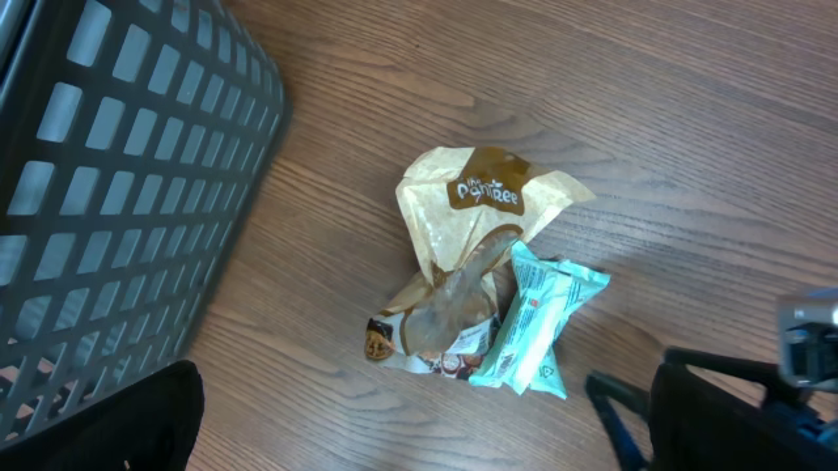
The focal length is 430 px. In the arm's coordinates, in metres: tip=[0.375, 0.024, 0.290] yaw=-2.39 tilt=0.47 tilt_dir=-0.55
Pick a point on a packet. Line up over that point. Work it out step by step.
Packet: at (557, 283)
Spot straight below the gripper: (461, 278)
Error right in the picture ≈ 0.077 m
Error up in the picture ≈ -0.004 m
Picture right, in the arm's axes = (cos(yaw), sin(yaw)) = (cos(-2.39), sin(-2.39)) = (-0.731, -0.683)
Picture up, in the arm's axes = (-sin(yaw), cos(yaw)) = (0.683, -0.731)
Move = error right · picture right + error up · picture up = 0.077 · (-0.731, -0.683) + (-0.004) · (0.683, -0.731) = (-0.059, -0.050) m
New position = tip + move = (0.375, 0.024) + (-0.059, -0.050) = (0.316, -0.026) m
Distance to move = √((-0.059)² + (-0.050)²) = 0.077 m
Lined up to begin with (within 0.02 m)? 0.077 ≥ 0.02, so no
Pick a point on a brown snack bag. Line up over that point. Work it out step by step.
Brown snack bag: at (481, 200)
Spot straight below the gripper: (461, 278)
Error right in the picture ≈ 0.014 m
Error up in the picture ≈ 0.061 m
Picture right, in the arm's axes = (cos(yaw), sin(yaw)) = (cos(-2.39), sin(-2.39)) = (-0.731, -0.683)
Picture up, in the arm's axes = (-sin(yaw), cos(yaw)) = (0.683, -0.731)
Move = error right · picture right + error up · picture up = 0.014 · (-0.731, -0.683) + 0.061 · (0.683, -0.731) = (0.031, -0.054) m
New position = tip + move = (0.375, 0.024) + (0.031, -0.054) = (0.406, -0.030) m
Distance to move = √(0.031² + (-0.054)²) = 0.062 m
Lined up to begin with (within 0.02 m)? 0.062 ≥ 0.02, so no
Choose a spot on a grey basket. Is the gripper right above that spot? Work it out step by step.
Grey basket: at (147, 106)
Spot straight below the gripper: (461, 278)
Error right in the picture ≈ -0.172 m
Error up in the picture ≈ 0.105 m
Picture right, in the arm's axes = (cos(yaw), sin(yaw)) = (cos(-2.39), sin(-2.39)) = (-0.731, -0.683)
Picture up, in the arm's axes = (-sin(yaw), cos(yaw)) = (0.683, -0.731)
Move = error right · picture right + error up · picture up = -0.172 · (-0.731, -0.683) + 0.105 · (0.683, -0.731) = (0.197, 0.041) m
New position = tip + move = (0.375, 0.024) + (0.197, 0.041) = (0.572, 0.065) m
Distance to move = √(0.197² + 0.041²) = 0.201 m
Lined up (within 0.02 m)? 0.201 ≥ 0.02, so no
